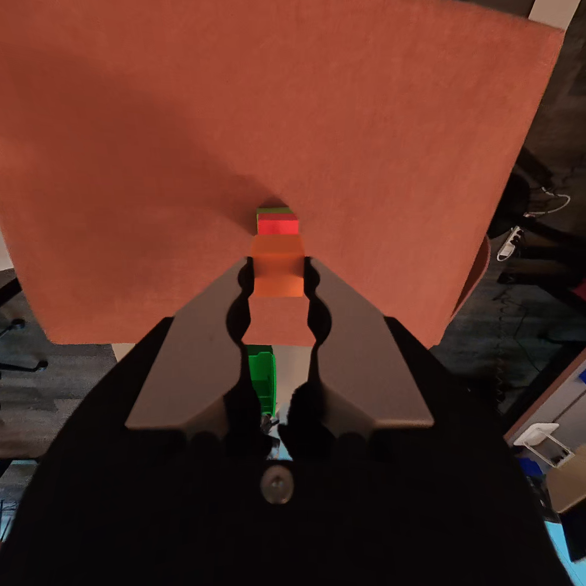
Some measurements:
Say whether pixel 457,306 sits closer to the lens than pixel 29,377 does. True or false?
true
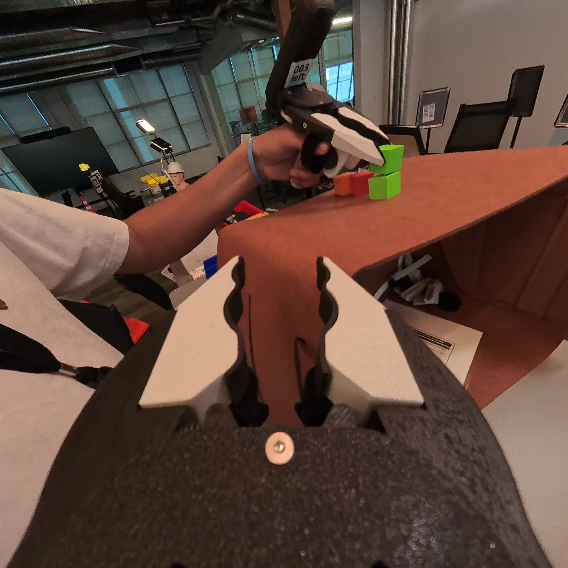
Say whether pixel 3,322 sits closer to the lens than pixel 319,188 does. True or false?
true
